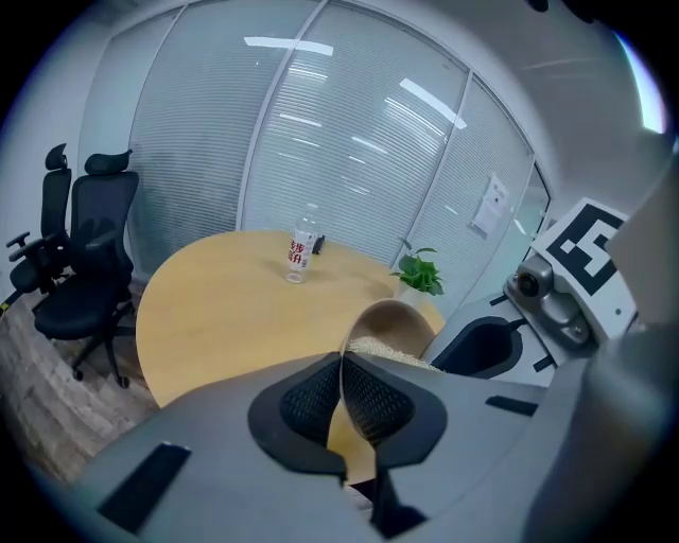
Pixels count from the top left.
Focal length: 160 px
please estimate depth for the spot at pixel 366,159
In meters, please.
about 0.782 m
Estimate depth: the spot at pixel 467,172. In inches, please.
about 32.3 in
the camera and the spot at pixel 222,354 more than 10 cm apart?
yes
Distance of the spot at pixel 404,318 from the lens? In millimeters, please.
about 147 mm
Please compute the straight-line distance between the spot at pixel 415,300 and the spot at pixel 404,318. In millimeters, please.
about 395 mm
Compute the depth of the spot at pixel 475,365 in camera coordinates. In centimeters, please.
about 10.5 cm
